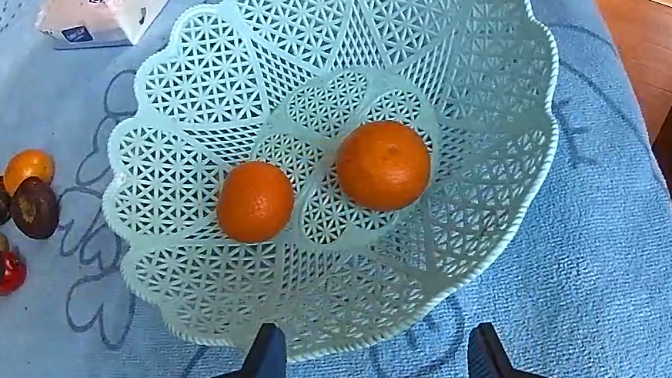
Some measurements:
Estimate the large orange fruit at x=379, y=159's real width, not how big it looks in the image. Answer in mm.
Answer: 40 mm
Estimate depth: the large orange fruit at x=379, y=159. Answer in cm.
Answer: 19.2 cm
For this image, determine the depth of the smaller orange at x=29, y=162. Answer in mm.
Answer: 266 mm
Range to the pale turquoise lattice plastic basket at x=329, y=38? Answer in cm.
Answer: 25.3 cm
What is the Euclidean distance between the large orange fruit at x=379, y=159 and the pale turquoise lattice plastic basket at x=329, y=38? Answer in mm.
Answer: 102 mm
